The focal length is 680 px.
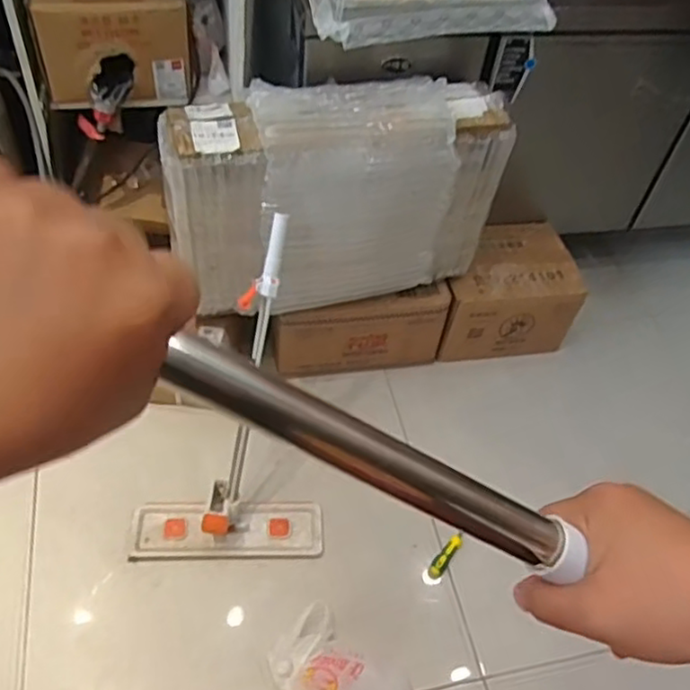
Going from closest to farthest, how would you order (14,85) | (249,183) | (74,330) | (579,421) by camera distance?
(74,330) → (249,183) → (14,85) → (579,421)

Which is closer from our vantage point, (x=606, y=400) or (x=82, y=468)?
(x=82, y=468)

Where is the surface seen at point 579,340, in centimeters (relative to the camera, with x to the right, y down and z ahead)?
(61.7, -1.3, 179.5)

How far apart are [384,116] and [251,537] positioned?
0.839 meters

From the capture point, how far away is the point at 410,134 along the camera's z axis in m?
1.202

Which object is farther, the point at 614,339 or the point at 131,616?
the point at 614,339

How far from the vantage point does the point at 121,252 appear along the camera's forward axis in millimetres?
194

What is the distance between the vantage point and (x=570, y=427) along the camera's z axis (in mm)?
1659

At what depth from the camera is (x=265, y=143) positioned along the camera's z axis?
1.128 metres

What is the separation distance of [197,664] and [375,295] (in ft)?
2.628

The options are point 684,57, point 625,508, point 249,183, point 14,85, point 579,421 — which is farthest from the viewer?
point 579,421

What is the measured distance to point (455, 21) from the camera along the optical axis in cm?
119.5

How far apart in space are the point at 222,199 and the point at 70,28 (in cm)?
42.2

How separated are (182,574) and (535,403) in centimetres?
91.9

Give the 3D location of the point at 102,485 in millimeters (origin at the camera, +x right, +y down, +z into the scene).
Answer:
(-486, 282, 1364)

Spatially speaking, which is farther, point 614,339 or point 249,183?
point 614,339

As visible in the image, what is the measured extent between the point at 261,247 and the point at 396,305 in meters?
0.374

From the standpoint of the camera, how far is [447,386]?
5.834ft

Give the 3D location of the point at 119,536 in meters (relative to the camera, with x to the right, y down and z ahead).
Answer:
(-0.440, 0.375, 1.331)

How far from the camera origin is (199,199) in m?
1.167

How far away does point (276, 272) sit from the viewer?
1204mm

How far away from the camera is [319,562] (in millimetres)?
1296

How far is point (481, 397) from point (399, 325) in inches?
13.92
